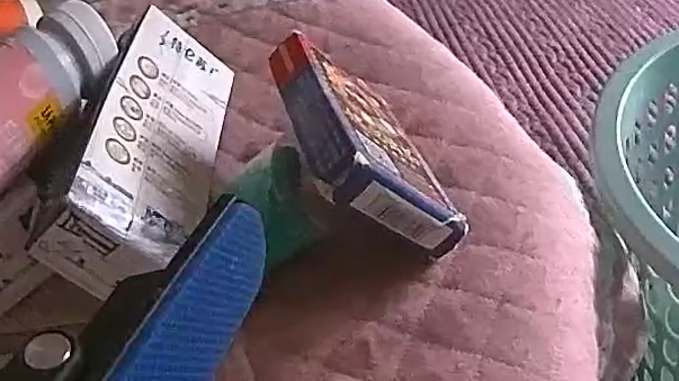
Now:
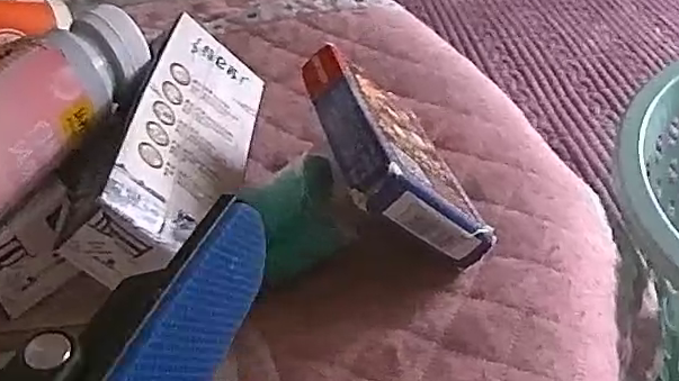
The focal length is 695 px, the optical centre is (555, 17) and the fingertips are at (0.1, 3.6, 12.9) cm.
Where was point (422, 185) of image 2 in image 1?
[389, 174]
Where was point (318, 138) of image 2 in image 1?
[287, 128]
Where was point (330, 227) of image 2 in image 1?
[304, 220]
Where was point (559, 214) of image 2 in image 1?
[533, 199]
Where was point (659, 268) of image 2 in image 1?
[639, 251]
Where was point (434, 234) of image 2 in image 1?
[403, 223]
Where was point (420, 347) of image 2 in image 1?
[394, 340]
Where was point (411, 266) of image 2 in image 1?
[385, 258]
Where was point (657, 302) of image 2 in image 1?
[638, 286]
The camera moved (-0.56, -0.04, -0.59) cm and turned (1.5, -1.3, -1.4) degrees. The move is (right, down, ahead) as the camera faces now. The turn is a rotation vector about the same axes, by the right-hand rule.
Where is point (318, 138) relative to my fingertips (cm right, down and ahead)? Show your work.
Match in image 1: (287, 128)
Lens distortion: too large to triangulate
Estimated depth: about 29.9 cm
Right of the camera: about -10.8 cm
Down from the camera: about 5.5 cm
Offset = (right, down, depth) - fingertips = (-10.8, 5.5, 29.9) - (0.1, 3.6, 12.9) = (-10.9, 1.9, 17.0) cm
If I closed now, would that point be between the fingertips? no
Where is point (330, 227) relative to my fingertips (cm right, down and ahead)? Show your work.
Match in image 1: (304, 220)
Lens distortion: too large to triangulate
Estimated depth: about 21.7 cm
Right of the camera: about -7.6 cm
Down from the camera: about 7.1 cm
Offset = (right, down, depth) - fingertips = (-7.6, 7.1, 21.7) - (0.1, 3.6, 12.9) = (-7.7, 3.5, 8.8) cm
If I closed now, would that point be between the fingertips? no
